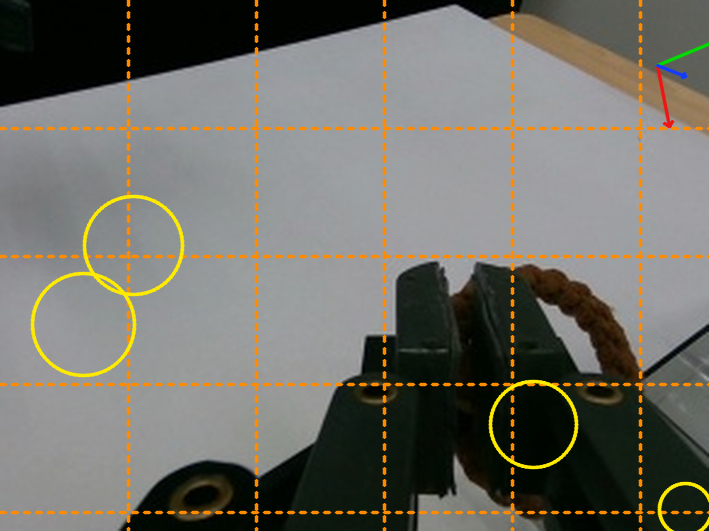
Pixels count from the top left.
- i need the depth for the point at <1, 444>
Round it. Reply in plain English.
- 22 cm, roughly.
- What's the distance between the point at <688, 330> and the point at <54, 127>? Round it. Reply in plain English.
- 41 cm or so.
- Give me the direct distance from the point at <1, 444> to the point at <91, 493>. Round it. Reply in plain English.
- Close to 5 cm.
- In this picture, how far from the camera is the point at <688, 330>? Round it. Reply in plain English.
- Depth: 23 cm.
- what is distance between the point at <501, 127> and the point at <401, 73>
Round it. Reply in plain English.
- Somewhere around 11 cm.
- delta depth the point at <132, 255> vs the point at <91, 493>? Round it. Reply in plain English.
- Roughly 9 cm.
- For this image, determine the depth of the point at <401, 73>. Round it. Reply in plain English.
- 43 cm.
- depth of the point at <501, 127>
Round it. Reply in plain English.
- Close to 36 cm.
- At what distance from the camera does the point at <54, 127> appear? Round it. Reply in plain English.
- Depth: 38 cm.
